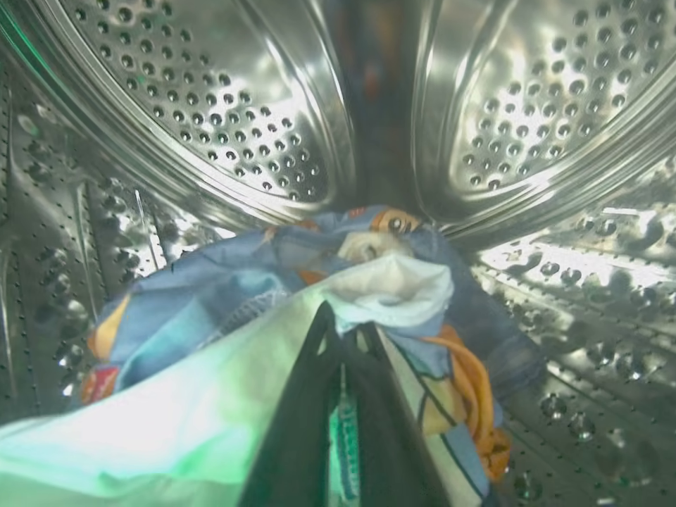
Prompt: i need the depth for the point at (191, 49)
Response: Roughly 0.274 meters

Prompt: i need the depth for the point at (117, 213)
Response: Roughly 0.277 meters

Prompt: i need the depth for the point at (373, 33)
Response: Roughly 0.251 meters

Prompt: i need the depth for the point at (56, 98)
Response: Roughly 0.272 meters

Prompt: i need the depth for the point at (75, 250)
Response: Roughly 0.244 meters

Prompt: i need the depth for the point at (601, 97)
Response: Roughly 0.251 meters

